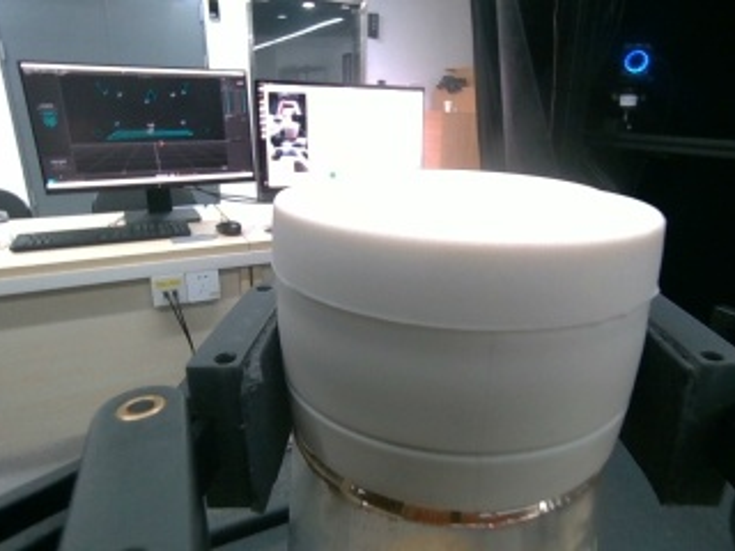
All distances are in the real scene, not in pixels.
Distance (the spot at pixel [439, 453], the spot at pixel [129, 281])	5 ft
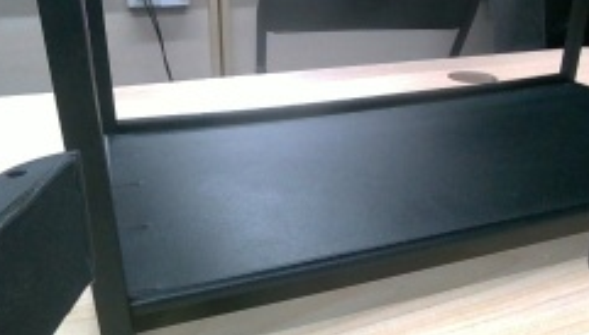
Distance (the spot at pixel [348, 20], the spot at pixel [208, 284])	3 ft
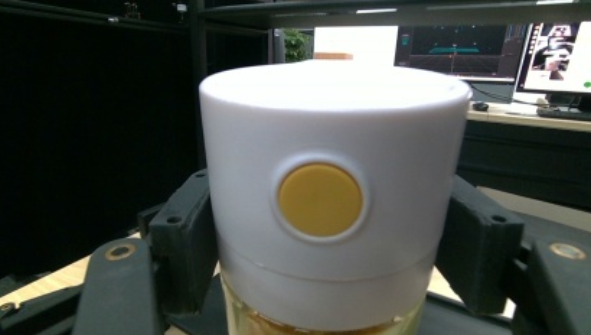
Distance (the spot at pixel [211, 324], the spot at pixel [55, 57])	4 ft
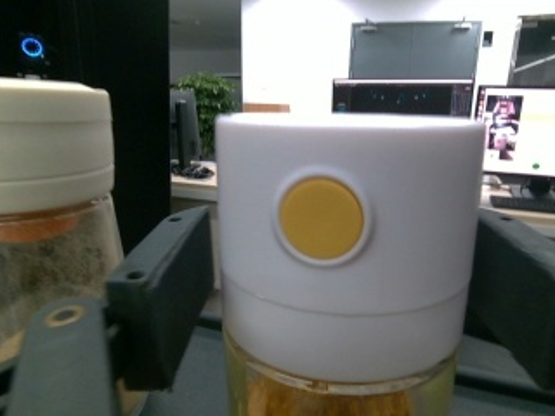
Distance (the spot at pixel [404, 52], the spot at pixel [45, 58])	8 ft
